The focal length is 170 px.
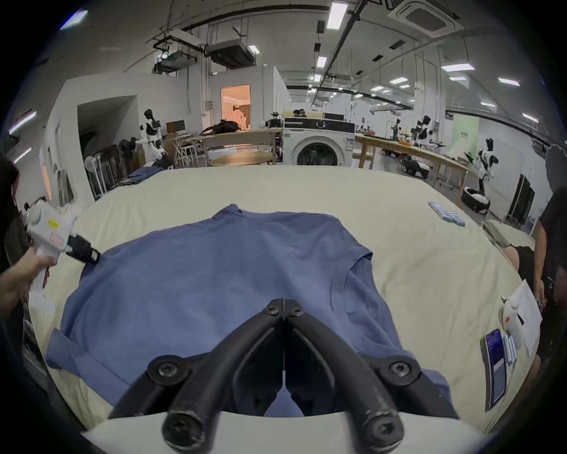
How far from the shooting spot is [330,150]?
127.2 centimetres

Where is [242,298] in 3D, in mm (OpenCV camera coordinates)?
(-57, 100, 217)

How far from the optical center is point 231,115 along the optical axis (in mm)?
5346

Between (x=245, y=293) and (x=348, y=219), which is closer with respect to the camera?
(x=245, y=293)

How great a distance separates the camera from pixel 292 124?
116.7 cm

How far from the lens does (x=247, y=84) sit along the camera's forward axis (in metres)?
4.482

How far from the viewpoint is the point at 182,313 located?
18.7cm

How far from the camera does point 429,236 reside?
335mm

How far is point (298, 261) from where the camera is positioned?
273 mm

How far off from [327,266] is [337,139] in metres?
1.258

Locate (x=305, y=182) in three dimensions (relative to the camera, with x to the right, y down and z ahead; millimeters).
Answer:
(83, -169, 613)

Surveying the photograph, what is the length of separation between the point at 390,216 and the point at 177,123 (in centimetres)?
605.2

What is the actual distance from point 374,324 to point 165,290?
12.22 inches

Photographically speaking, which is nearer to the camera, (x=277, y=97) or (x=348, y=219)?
(x=348, y=219)

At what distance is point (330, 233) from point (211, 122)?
269.90 inches

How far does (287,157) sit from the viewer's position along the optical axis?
1333 millimetres

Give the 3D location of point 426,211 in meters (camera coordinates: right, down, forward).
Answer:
(0.508, -0.057, 0.455)

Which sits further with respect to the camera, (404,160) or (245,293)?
(404,160)

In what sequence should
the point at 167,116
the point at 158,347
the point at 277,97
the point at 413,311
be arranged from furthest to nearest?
the point at 277,97
the point at 167,116
the point at 413,311
the point at 158,347

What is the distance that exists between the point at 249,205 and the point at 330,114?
7.857 meters

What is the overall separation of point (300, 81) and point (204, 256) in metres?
8.504

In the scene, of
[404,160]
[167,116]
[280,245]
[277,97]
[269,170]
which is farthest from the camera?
[277,97]

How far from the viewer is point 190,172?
803mm
